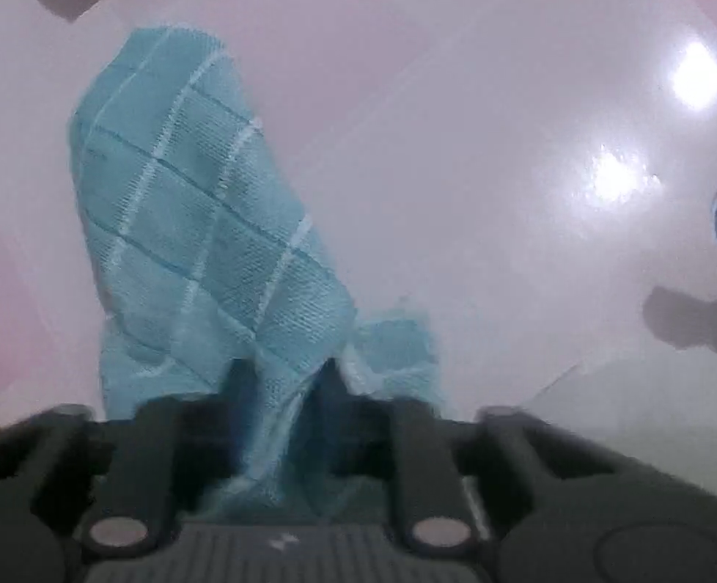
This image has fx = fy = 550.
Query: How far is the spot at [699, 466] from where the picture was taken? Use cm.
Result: approximately 16.9 cm
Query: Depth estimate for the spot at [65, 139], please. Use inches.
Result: approximately 8.4 in
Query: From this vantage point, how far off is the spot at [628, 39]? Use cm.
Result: approximately 19.1 cm
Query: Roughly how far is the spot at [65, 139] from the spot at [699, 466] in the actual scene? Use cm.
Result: approximately 29.4 cm
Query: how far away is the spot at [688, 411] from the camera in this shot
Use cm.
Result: approximately 17.2 cm
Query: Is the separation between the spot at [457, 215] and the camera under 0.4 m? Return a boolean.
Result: true
